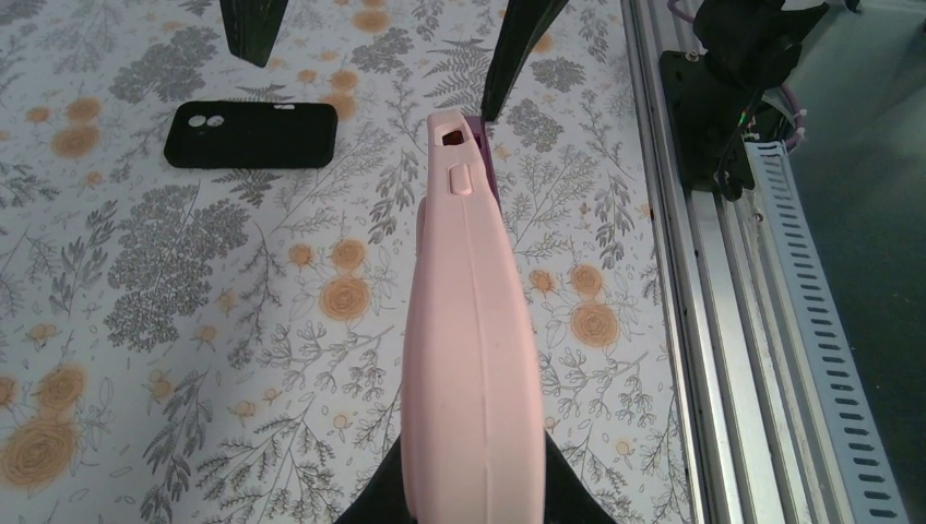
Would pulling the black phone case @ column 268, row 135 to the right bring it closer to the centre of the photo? yes
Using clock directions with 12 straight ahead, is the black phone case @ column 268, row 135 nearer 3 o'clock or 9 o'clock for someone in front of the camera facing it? 3 o'clock
